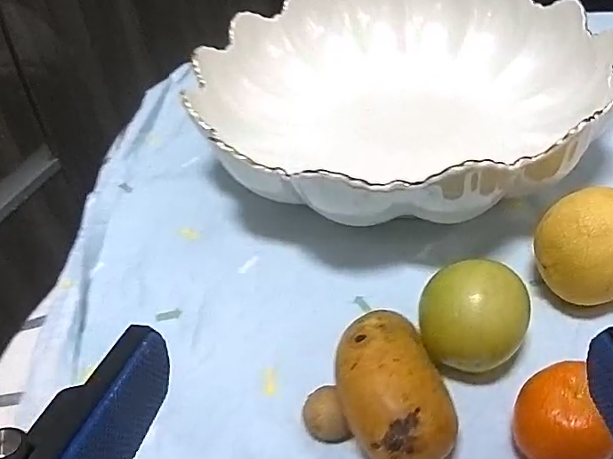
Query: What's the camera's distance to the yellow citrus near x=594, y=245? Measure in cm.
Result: 22.0 centimeters.
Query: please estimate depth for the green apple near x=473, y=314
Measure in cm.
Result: 20.4 centimeters.
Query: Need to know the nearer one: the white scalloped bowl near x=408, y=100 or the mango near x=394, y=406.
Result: The mango.
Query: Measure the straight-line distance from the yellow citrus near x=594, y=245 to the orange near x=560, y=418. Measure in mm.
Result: 81 millimeters.
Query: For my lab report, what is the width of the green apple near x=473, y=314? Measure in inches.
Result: 1.8 inches.
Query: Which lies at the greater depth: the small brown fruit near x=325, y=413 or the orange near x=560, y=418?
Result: The small brown fruit.
